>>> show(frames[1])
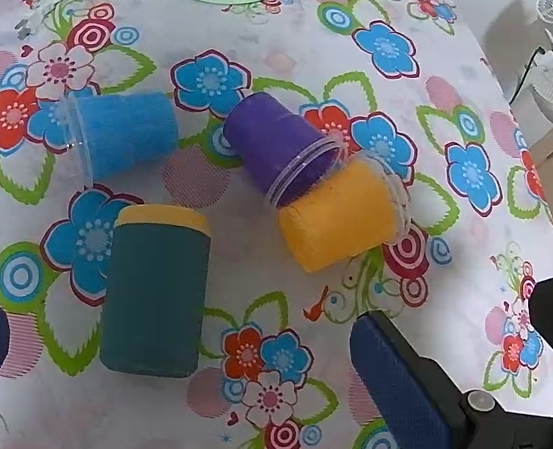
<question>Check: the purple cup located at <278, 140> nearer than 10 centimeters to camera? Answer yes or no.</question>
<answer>no</answer>
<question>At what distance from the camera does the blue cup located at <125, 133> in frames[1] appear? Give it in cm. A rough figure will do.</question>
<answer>28</answer>
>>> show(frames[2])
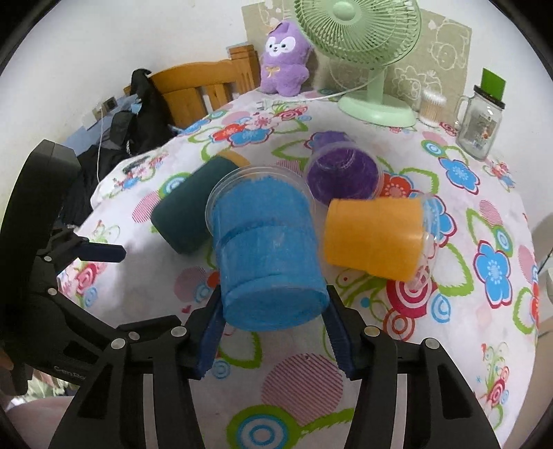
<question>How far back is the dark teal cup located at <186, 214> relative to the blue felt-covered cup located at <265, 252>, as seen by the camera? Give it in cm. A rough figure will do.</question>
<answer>9</answer>
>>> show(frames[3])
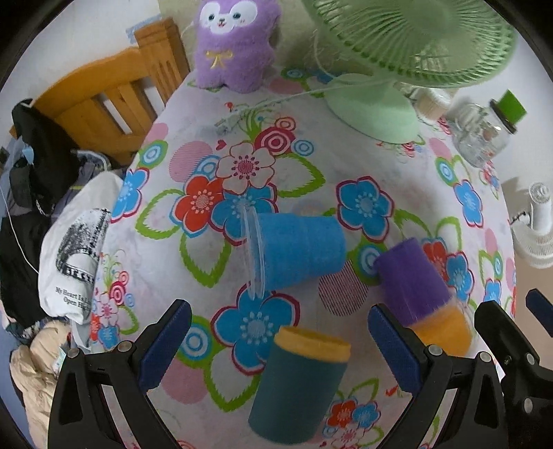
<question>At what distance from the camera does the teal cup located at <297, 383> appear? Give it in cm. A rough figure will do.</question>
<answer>13</answer>
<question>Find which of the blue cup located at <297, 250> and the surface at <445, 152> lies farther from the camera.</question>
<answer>surface at <445, 152></answer>
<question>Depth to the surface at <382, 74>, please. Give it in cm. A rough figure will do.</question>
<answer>21</answer>
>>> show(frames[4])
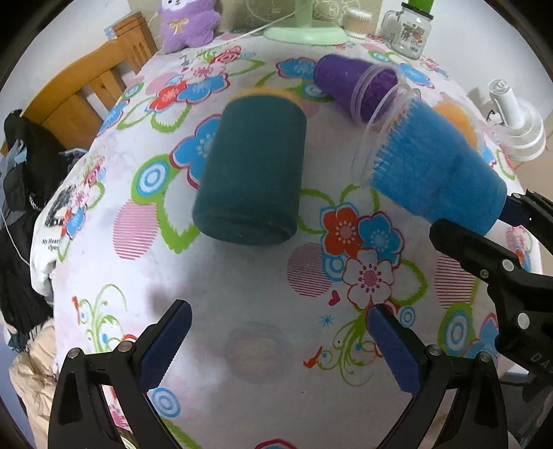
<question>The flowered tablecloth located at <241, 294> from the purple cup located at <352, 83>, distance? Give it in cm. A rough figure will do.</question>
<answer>20</answer>
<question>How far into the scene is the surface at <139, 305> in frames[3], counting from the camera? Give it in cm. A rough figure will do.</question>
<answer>19</answer>
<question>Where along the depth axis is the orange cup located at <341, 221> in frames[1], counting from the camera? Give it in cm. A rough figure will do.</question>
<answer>29</answer>
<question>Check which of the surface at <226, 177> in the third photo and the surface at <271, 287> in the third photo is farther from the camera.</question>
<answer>surface at <226, 177> in the third photo</answer>
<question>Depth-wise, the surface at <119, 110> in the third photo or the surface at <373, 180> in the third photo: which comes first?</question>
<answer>surface at <373, 180> in the third photo</answer>
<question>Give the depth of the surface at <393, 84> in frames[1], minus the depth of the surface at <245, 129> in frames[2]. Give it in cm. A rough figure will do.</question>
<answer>7</answer>
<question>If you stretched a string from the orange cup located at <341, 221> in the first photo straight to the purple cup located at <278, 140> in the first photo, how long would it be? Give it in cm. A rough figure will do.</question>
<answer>7</answer>
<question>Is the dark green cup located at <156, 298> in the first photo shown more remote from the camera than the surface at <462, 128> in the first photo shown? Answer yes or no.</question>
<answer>no</answer>
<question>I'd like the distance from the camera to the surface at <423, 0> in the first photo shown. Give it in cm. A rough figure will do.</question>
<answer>51</answer>
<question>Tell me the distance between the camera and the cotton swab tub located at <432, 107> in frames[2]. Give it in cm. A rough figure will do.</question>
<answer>29</answer>
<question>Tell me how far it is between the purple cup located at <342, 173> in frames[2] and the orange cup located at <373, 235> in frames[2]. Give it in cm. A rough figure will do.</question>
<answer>9</answer>
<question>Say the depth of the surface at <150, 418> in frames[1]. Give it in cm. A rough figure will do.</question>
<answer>26</answer>
